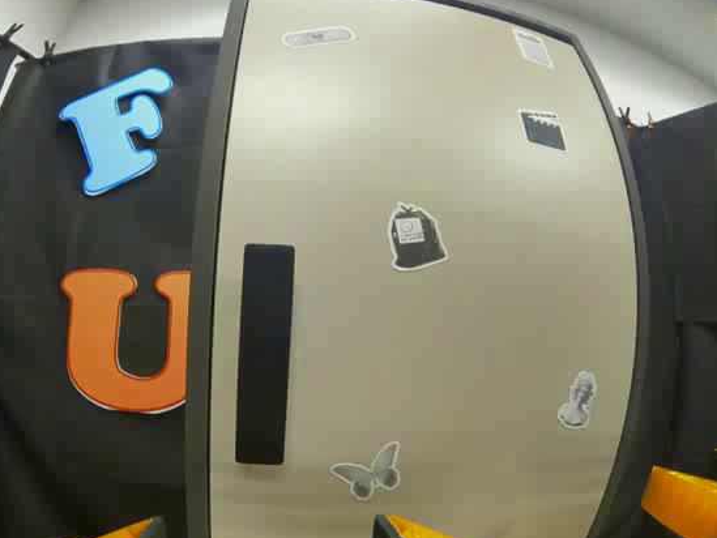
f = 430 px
| the tall beige cabinet @ (423,324) distance from viewpoint | 27 cm |
| distance between point (169,357) and the tall beige cabinet @ (423,324) | 54 cm |
| measured distance point (240,321) to the black vertical handle @ (264,353) | 3 cm |
| measured distance point (593,323) to point (521,105) | 22 cm |
